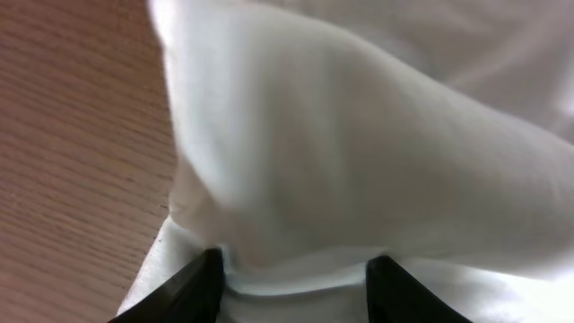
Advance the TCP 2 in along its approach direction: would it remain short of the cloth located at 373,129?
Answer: no
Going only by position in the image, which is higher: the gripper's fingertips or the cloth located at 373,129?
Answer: the cloth located at 373,129
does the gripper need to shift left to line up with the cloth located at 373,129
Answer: no
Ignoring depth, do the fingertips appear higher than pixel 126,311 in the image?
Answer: yes
